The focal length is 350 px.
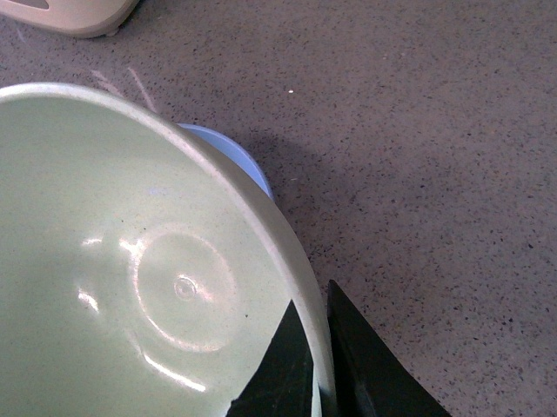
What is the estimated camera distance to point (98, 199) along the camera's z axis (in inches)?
5.26

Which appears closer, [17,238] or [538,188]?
[17,238]

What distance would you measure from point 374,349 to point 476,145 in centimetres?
25.1

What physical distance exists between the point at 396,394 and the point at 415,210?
0.705 feet

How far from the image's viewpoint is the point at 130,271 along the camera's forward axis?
14.6 centimetres

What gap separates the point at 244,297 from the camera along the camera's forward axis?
0.431 ft

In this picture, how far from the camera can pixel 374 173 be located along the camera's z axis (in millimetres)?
266

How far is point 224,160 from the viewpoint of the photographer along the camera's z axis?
7.7 cm

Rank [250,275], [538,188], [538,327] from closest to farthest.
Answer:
[250,275]
[538,327]
[538,188]

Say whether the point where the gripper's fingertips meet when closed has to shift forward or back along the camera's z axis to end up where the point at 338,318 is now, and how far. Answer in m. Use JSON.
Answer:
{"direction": "back", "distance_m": 0.019}

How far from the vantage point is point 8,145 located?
104mm

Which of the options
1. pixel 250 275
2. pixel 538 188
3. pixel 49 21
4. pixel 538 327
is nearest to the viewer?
pixel 250 275

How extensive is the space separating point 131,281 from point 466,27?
1.086 ft

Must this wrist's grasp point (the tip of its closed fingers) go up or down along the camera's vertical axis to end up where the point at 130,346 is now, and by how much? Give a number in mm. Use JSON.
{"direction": "down", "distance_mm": 34}

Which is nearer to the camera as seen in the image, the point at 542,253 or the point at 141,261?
the point at 141,261

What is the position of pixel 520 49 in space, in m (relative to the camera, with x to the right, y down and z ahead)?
(0.203, -0.137, 0.288)

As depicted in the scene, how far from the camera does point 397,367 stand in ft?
0.220

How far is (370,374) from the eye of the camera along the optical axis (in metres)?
0.065

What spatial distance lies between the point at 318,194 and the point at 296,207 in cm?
2.0

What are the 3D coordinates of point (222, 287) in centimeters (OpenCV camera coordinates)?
(-2.2, 3.0, 13.6)

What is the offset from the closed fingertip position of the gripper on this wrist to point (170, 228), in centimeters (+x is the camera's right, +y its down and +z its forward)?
(-5.1, -1.6, 3.7)

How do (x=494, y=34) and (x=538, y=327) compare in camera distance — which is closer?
(x=538, y=327)

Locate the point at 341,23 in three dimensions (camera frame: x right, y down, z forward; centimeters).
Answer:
(5.6, -16.9, 30.5)

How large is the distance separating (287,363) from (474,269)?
0.224m

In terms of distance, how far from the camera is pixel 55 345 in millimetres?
140

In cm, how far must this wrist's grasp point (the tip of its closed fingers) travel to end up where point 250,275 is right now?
3.3

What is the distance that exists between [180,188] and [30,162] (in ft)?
0.162
